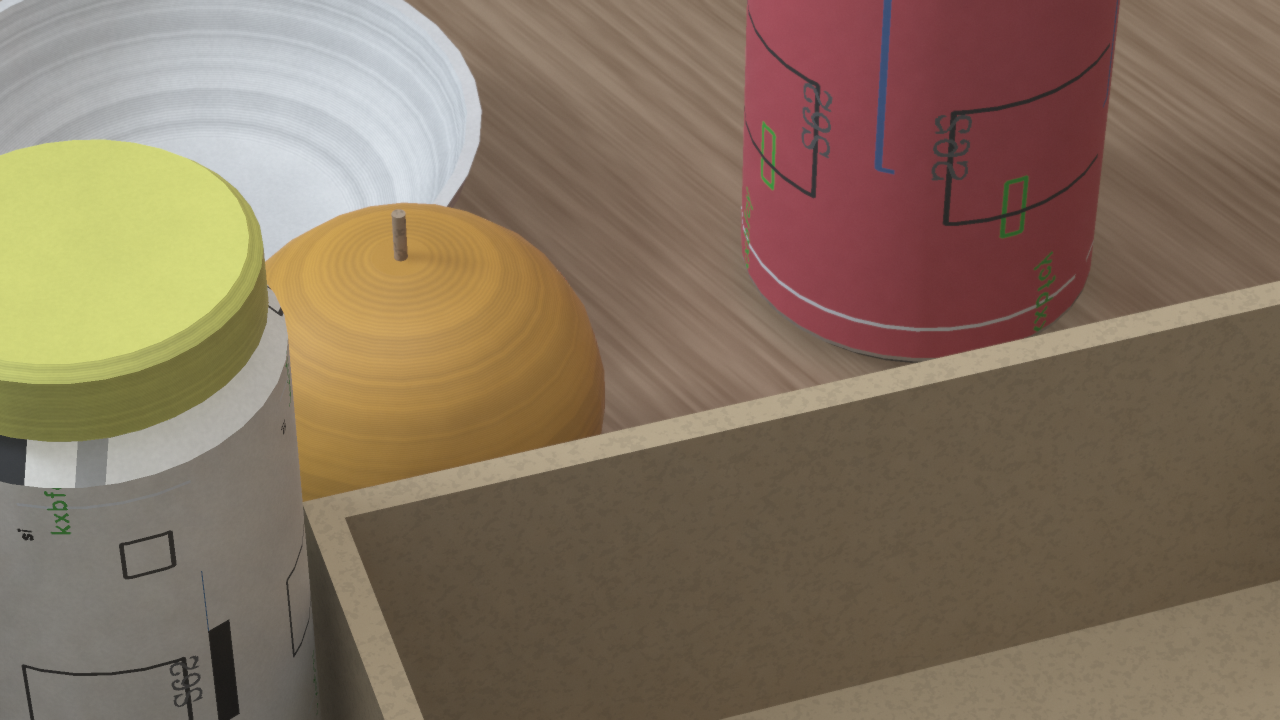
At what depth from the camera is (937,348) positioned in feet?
2.346

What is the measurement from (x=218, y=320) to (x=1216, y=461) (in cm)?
21.6

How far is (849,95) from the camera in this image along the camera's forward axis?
0.678 meters

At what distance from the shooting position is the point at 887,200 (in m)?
0.691

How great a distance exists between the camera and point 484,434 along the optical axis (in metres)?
0.632

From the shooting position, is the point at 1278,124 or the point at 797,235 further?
the point at 1278,124

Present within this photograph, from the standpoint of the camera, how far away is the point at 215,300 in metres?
0.509

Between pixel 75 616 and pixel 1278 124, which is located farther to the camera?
pixel 1278 124

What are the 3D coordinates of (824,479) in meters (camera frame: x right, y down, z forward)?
(0.032, 0.021, 0.613)

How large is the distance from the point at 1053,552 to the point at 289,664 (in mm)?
158

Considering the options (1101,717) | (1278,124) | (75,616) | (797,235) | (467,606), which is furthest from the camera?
(1278,124)

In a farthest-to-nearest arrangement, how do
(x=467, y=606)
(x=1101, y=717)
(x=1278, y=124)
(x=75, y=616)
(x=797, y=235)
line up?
(x=1278, y=124) > (x=797, y=235) > (x=1101, y=717) > (x=467, y=606) > (x=75, y=616)

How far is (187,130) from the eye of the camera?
0.773m

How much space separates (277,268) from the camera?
650 mm

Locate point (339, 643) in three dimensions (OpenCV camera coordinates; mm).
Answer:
(-49, 46, 577)

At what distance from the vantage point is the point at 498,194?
2.509 feet

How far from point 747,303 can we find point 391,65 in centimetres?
9.6

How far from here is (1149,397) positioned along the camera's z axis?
2.055 ft

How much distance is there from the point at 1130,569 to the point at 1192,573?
1.4cm

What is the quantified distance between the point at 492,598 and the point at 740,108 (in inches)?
8.37

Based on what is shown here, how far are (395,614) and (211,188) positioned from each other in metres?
0.102

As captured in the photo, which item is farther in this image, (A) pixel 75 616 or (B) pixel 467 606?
(B) pixel 467 606

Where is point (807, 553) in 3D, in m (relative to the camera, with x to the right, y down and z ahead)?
(0.030, 0.034, 0.623)
